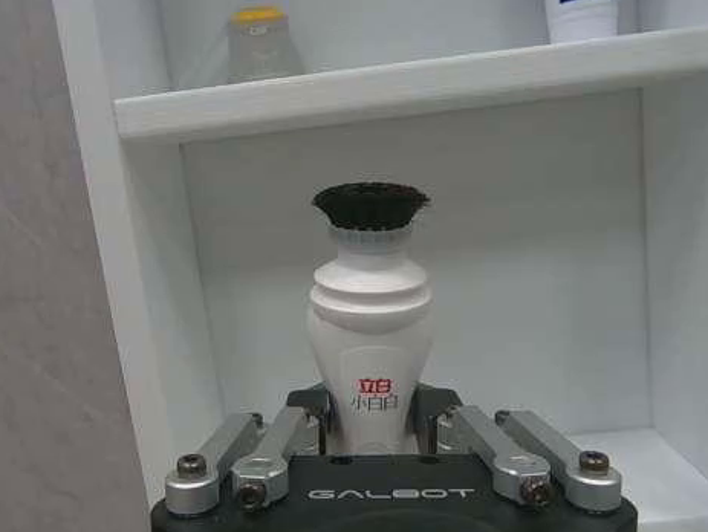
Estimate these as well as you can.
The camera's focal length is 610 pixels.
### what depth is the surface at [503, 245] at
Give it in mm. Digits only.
362

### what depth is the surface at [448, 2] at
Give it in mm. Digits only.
327

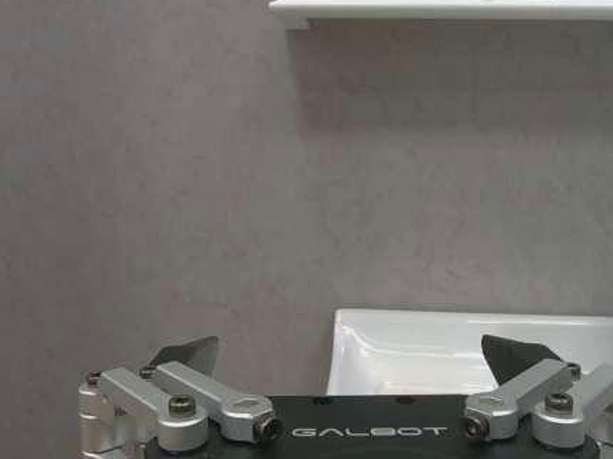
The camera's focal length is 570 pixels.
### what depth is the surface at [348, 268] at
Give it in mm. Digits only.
767

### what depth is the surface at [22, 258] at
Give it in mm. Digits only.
813

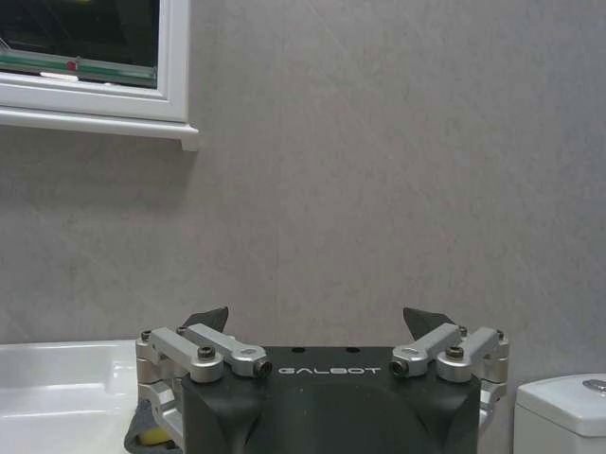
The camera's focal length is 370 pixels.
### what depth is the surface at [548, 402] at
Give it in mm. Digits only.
809

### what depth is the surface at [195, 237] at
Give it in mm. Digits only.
731

